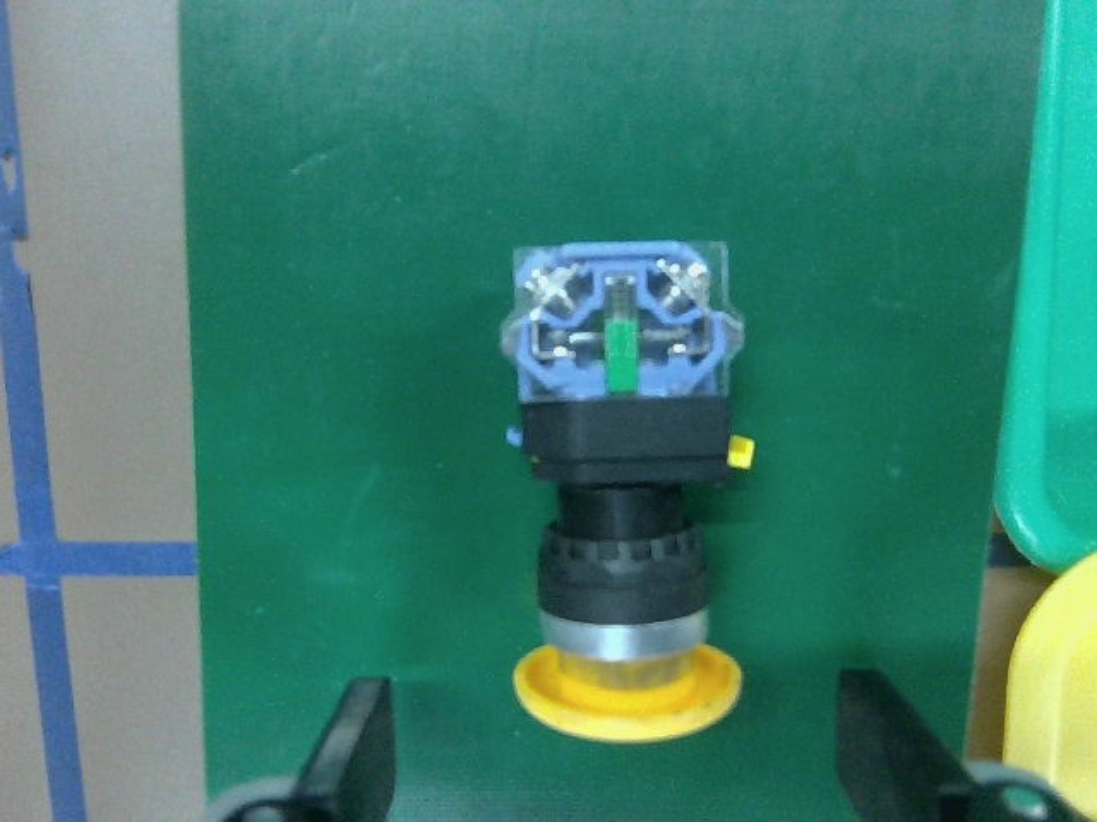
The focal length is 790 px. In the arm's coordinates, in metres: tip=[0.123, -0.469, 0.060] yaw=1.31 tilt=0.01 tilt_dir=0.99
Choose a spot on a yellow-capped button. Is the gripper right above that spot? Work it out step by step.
Yellow-capped button: at (621, 497)
Spot straight below the gripper: (612, 703)
Gap right in the picture ≈ -0.001 m
Gap up in the picture ≈ 0.049 m
Picture right, in the arm's axes = (cos(yaw), sin(yaw)) = (cos(1.31), sin(1.31)) = (0.258, 0.966)
Picture up, in the arm's axes = (-sin(yaw), cos(yaw)) = (-0.966, 0.258)
Move = gap right · picture right + gap up · picture up = -0.001 · (0.258, 0.966) + 0.049 · (-0.966, 0.258) = (-0.048, 0.012) m
Target = tip + move = (0.123, -0.469) + (-0.048, 0.012) = (0.075, -0.457) m
Distance to move = √((-0.048)² + 0.012²) = 0.049 m
Lined up (within 0.02 m)? 0.049 ≥ 0.02, so no
